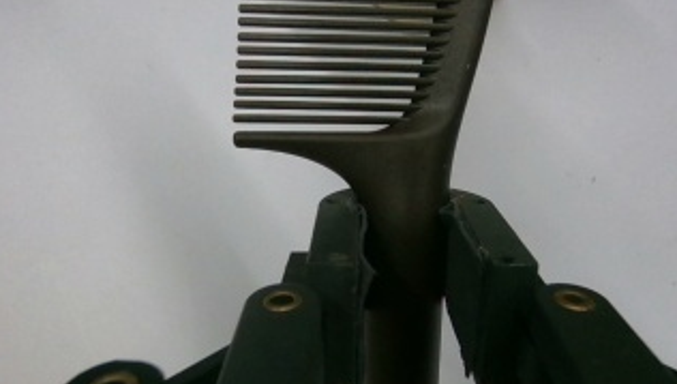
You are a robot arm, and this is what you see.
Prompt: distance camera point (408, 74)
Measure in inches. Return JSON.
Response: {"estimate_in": 3.6}

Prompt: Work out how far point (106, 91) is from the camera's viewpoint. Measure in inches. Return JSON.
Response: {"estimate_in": 9.1}

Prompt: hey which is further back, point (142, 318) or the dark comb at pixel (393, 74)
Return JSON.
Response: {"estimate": "point (142, 318)"}

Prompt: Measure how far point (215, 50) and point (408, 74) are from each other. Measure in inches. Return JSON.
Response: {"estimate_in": 7.0}

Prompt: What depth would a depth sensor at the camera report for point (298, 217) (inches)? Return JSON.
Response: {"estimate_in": 8.1}

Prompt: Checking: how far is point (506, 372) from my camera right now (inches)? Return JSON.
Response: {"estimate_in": 2.9}

